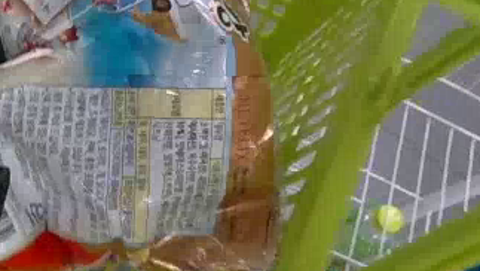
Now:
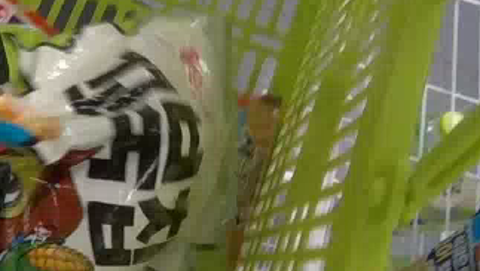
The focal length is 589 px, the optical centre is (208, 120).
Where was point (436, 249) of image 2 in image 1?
out of view
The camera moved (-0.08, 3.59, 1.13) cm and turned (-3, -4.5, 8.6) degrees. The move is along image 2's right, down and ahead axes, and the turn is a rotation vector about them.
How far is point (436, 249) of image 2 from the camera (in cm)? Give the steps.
In image 1: out of view, so can't triangulate
Depth ≈ 38.0 cm
